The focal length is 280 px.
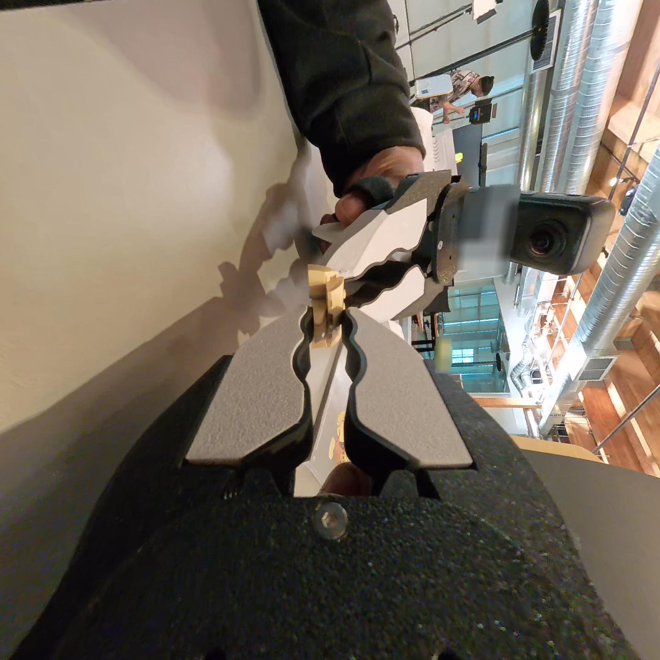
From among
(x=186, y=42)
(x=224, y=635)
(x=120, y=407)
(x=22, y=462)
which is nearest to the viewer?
(x=224, y=635)

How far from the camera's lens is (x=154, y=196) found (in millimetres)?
118

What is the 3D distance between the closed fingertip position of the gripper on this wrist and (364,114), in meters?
0.182

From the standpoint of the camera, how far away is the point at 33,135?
8.4 centimetres

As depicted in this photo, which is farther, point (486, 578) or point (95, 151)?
point (95, 151)

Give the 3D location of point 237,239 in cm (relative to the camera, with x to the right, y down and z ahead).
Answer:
(-5.5, -5.4, 16.5)

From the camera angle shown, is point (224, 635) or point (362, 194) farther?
point (362, 194)

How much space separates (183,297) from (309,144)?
227 mm

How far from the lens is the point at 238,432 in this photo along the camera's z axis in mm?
69

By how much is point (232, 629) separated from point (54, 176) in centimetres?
12.7

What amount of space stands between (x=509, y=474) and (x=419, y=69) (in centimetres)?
627.4

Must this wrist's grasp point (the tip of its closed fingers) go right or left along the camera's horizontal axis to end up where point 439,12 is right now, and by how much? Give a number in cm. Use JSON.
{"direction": "right", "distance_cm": 168.1}

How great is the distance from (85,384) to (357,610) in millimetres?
101

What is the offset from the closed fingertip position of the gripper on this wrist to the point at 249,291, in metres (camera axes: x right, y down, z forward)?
(-0.049, -0.014, 0.026)

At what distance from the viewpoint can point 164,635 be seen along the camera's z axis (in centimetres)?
3.8

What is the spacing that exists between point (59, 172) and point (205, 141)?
8.0 cm

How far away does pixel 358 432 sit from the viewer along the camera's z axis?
7.1 centimetres

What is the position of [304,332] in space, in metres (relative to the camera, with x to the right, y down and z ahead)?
(-0.010, 0.001, 0.109)

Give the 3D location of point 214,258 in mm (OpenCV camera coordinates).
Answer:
(-61, -38, 146)

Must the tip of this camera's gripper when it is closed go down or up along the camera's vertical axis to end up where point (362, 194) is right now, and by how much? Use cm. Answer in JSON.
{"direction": "up", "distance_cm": 7.7}

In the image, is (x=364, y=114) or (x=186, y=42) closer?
(x=186, y=42)

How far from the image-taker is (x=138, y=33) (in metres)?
0.119

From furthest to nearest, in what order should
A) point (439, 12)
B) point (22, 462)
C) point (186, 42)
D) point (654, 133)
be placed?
point (439, 12) → point (654, 133) → point (186, 42) → point (22, 462)

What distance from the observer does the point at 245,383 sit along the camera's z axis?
0.083 meters

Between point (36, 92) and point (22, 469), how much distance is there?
113 millimetres

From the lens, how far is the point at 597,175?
13.281 feet

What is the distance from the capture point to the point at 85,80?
0.098 meters
